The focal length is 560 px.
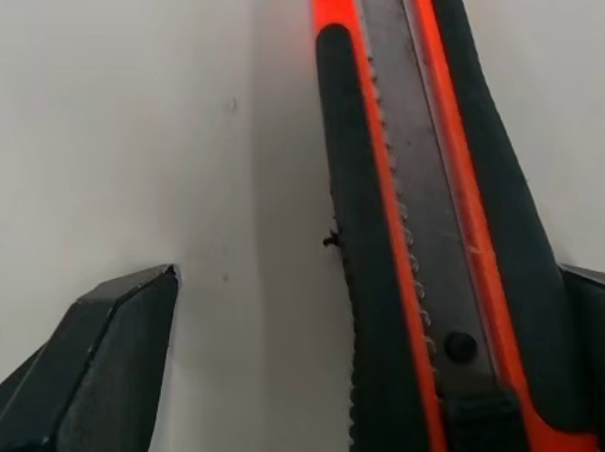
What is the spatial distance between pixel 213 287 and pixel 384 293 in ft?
0.113

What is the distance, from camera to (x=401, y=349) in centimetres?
7.7

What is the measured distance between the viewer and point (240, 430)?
0.092 metres

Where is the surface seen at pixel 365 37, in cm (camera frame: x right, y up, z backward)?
(1.1, 3.4, -10.1)

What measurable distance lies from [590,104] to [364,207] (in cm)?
5.7

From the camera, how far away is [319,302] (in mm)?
99

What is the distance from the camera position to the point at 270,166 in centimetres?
10.8

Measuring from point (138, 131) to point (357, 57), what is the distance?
0.045 meters

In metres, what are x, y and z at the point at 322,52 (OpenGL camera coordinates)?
(0.003, 0.030, -0.099)

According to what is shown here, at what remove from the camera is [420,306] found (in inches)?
3.28

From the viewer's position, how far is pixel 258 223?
0.105 m

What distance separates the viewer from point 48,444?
58 mm

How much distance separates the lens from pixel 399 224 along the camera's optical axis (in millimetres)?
86

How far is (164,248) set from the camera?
0.104 metres

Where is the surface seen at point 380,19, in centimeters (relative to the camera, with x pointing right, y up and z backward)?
(1.4, 3.7, -10.2)

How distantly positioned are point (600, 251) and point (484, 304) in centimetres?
3.6

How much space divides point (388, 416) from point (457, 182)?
0.038 metres

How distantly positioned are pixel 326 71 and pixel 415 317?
4.5 centimetres

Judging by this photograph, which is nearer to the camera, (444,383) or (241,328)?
(444,383)

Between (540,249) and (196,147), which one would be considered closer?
(540,249)
